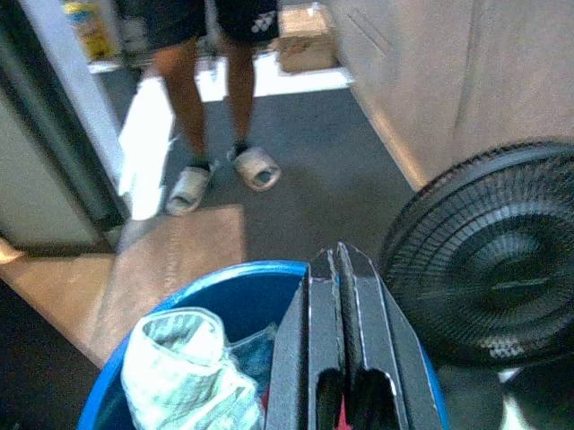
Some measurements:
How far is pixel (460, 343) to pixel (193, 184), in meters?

0.86 meters

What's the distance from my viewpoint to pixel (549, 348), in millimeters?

497 millimeters

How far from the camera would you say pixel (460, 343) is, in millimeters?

502 millimeters

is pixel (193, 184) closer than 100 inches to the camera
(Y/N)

Y

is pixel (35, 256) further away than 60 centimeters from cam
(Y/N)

Y

